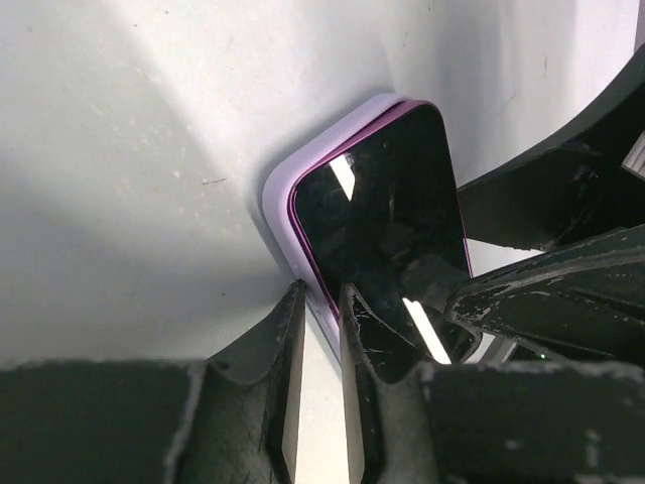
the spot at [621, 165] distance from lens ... 0.172 metres
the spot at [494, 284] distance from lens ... 0.127 metres
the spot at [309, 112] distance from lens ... 0.134 metres
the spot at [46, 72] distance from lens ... 0.085 metres
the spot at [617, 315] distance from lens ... 0.122 metres
